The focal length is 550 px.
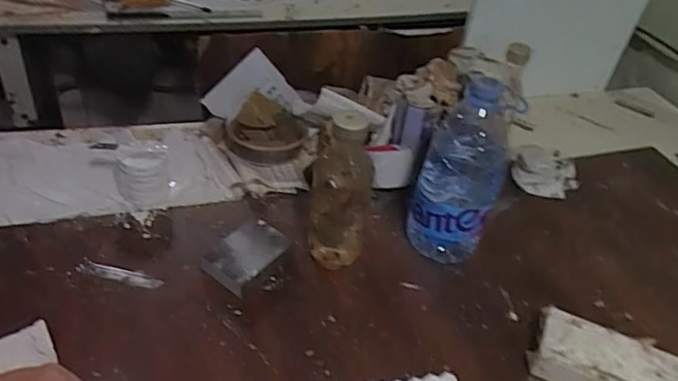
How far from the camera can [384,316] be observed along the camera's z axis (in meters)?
0.703

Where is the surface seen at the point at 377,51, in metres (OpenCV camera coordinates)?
(0.084, -0.302, 1.200)

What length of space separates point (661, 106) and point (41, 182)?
52.74 inches

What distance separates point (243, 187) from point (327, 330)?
0.326 metres

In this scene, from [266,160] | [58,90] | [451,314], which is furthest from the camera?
[58,90]

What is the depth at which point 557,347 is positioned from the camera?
64.0 cm

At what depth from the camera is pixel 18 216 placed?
81.5 centimetres

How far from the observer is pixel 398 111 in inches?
40.52

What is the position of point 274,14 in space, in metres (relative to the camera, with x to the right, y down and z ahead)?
(-0.237, -0.651, 2.037)

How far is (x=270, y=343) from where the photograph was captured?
0.650 meters

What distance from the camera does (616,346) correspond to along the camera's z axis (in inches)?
25.48

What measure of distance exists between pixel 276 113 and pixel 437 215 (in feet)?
1.530

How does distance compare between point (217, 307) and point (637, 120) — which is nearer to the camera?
point (217, 307)

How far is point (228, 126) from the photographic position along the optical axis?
1.047 m

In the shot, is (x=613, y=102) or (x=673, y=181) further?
(x=613, y=102)

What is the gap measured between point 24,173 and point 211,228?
0.354 meters

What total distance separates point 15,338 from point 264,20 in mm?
1604

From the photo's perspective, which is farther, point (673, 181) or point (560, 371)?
point (673, 181)

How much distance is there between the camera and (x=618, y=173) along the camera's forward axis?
3.458 ft

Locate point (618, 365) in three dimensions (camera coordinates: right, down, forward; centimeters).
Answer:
(31.6, 19.8, 62.4)

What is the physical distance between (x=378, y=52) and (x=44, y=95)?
1.689 metres

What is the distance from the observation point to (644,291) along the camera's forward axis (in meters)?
0.797

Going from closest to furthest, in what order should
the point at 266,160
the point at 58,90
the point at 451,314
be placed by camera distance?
1. the point at 451,314
2. the point at 266,160
3. the point at 58,90
